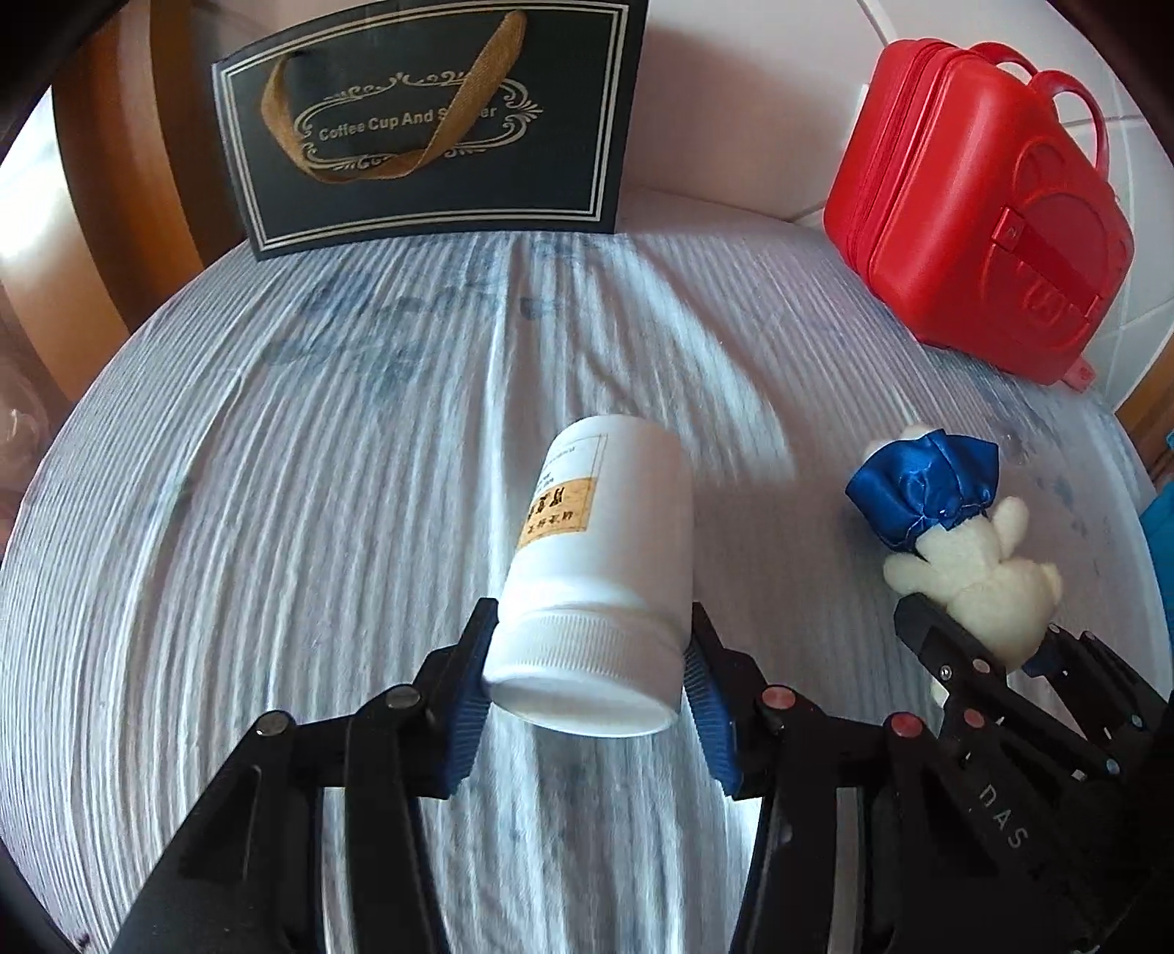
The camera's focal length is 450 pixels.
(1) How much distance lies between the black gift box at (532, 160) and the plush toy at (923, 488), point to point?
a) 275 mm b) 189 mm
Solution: a)
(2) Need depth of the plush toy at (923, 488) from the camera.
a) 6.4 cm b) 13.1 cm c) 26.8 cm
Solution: b)
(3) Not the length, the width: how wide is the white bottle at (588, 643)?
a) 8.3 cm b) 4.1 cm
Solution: b)
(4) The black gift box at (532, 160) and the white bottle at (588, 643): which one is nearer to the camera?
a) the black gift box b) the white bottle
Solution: b)
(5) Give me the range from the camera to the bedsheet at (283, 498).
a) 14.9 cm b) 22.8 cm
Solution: a)
